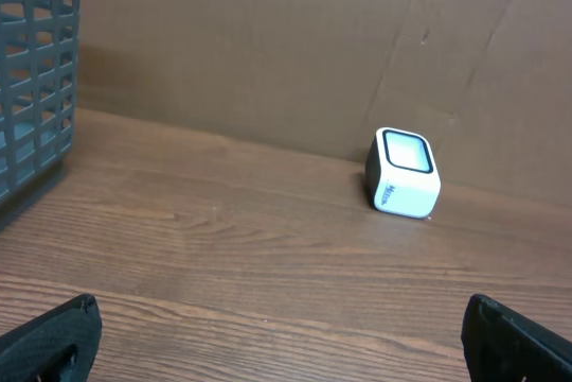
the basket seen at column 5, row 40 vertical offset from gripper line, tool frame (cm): up: 6.2
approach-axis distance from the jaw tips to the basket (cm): 20.3
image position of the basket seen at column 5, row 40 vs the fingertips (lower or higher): higher
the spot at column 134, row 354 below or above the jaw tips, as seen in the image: below
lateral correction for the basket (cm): left: 19.9
